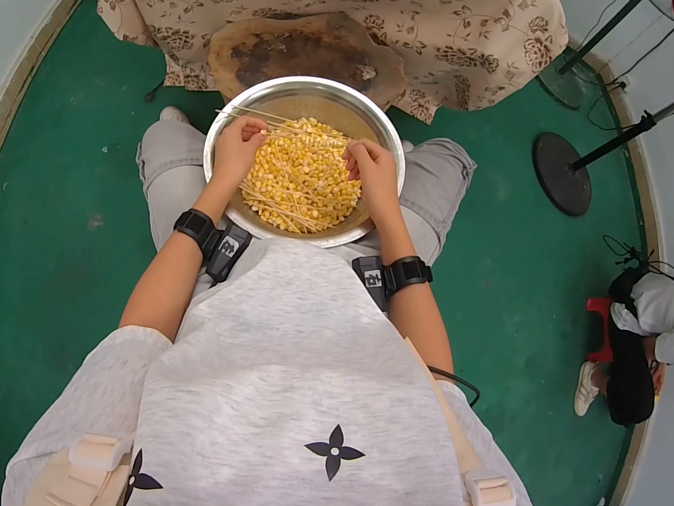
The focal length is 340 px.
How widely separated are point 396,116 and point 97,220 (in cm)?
114.0

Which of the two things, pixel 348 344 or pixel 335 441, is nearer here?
pixel 335 441

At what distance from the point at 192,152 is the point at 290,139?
0.563 ft

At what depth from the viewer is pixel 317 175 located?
0.557 metres

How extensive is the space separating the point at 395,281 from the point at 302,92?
1.164 feet

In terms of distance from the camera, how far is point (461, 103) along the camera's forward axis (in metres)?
0.966

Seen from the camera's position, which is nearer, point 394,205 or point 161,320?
point 161,320

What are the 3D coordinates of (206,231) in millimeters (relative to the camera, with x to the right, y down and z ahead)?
(-156, -27, 388)

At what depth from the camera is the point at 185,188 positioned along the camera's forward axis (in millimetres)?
481

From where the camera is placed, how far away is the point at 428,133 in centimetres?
125.3

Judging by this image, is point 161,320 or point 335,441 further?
point 161,320

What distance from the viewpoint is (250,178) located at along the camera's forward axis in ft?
1.794

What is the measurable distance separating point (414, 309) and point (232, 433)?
0.267 metres

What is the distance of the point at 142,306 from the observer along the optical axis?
310mm

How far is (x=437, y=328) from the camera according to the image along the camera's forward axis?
39.2 centimetres

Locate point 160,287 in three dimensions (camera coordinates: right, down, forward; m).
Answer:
(-0.186, 0.035, 0.325)

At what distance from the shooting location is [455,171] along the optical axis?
59.0 centimetres

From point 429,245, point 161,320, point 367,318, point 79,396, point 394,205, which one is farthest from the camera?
point 429,245

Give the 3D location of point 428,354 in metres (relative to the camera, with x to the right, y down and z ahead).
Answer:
(0.110, 0.116, 0.378)

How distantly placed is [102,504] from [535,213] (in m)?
1.526

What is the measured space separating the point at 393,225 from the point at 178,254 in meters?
0.264

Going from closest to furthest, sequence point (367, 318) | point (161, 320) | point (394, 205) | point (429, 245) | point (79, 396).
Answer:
point (79, 396) → point (161, 320) → point (367, 318) → point (394, 205) → point (429, 245)

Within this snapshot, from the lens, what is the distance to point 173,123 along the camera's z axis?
0.597 m
